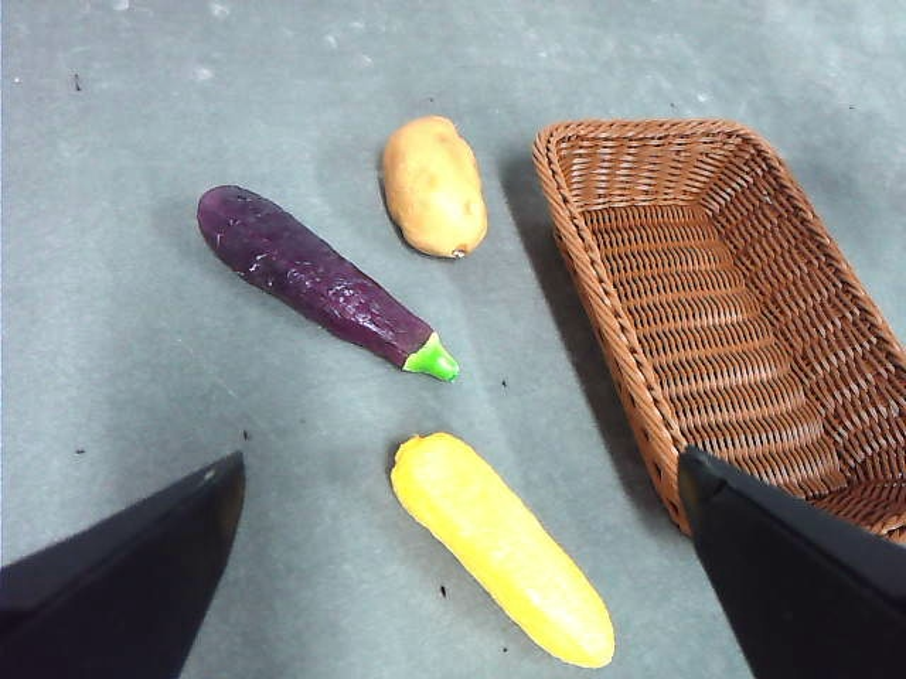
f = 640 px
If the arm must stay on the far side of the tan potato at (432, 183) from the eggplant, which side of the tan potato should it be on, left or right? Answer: right
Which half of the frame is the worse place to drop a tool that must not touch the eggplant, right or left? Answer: left
